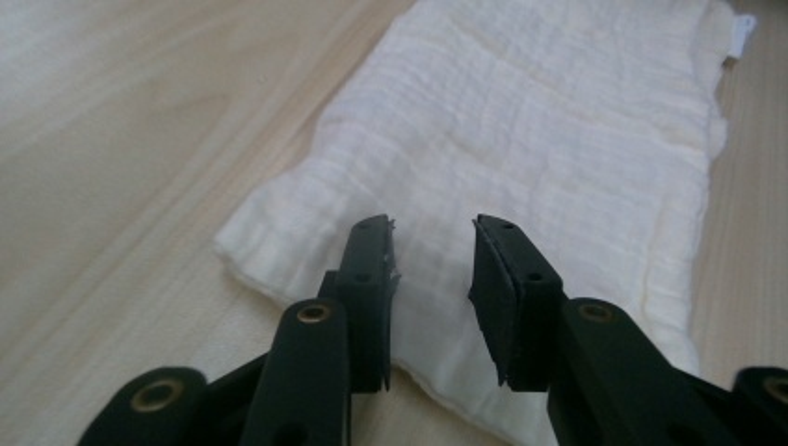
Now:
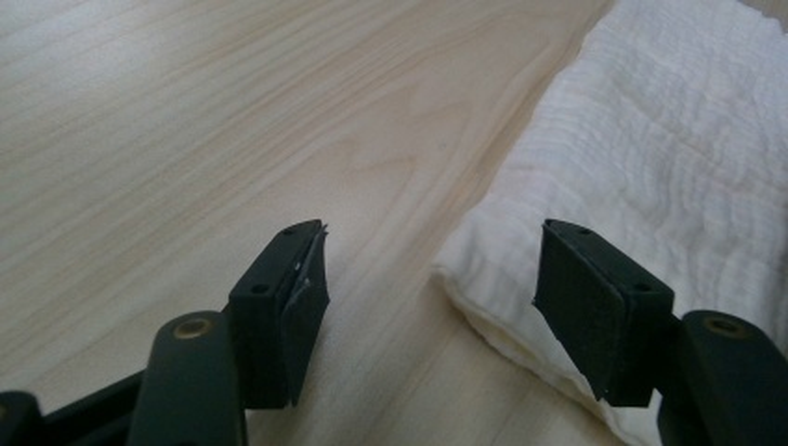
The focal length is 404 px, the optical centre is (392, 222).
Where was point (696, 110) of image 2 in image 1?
[549, 41]
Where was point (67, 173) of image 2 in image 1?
out of view
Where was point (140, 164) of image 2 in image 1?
out of view
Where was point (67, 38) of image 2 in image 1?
out of view
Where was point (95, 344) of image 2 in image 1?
out of view
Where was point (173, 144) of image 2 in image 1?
out of view
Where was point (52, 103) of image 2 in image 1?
out of view
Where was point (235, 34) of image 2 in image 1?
out of view
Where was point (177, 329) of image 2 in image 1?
on the gripper
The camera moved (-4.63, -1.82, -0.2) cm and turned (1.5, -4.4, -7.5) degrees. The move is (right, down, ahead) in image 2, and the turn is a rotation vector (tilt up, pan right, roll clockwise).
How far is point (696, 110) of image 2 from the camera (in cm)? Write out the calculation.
In image 1: (549, 41)
Lens distortion: small
Corrected for the turn = (549, 41) rotated by (-1.5, 4.4, 7.5) degrees = (606, 72)
Shift in x = 606 − 696 = -90 px
Pixels from centre = 606 − 392 = 214 px
Depth = (focal length × move right − pixels from centre × move ahead) ÷ shift = (404 × (-4.63) − 214 × (-0.2)) ÷ (-90) = (-1870.52 − (-42.8)) ÷ (-90) = -1827.72 ÷ (-90) = 20.3 cm
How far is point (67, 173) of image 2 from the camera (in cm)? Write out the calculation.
In image 1: out of view, so can't triangulate
Depth by eye ≈ 11.8 cm
